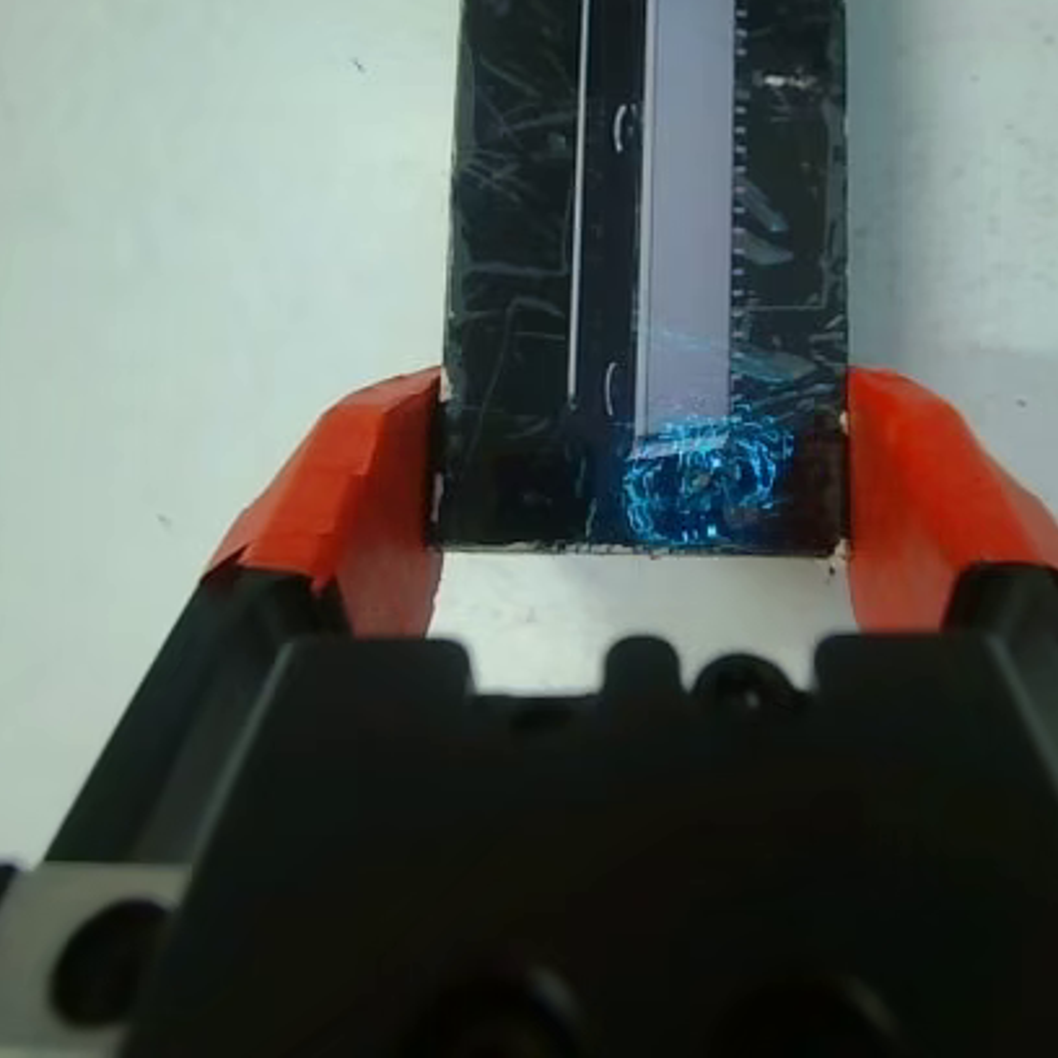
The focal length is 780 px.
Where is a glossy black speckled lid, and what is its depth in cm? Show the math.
Location: (527, 206)
Endpoints: (452, 185), (846, 185)
Size in the image = 846 - 452 = 394 px
Physical size ≈ 5.7 cm
Distance from the camera = focal length * physical size / size in the image = 780 * 5.7 / 394 = 11.3 cm
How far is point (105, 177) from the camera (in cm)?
19.2
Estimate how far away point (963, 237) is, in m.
0.131
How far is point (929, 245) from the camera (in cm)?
13.3
